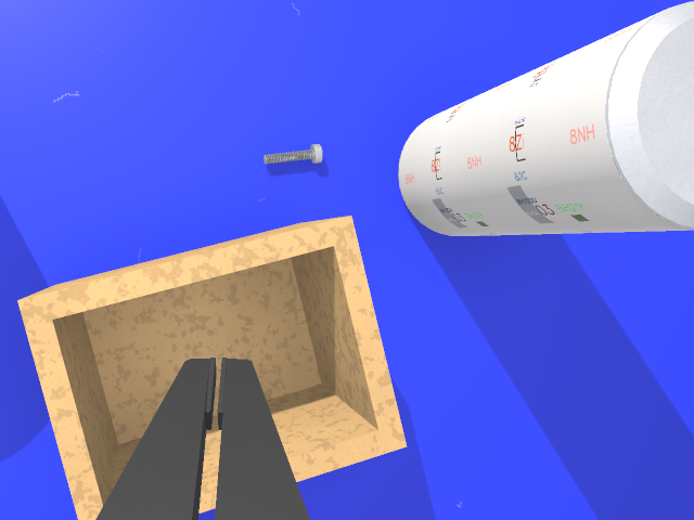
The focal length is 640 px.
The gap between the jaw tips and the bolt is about 12.8 centimeters.
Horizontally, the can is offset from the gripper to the right.
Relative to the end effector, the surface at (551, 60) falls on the right.
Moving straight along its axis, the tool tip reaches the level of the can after 2.9 centimeters.
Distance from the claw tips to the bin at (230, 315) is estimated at 10.6 centimeters.
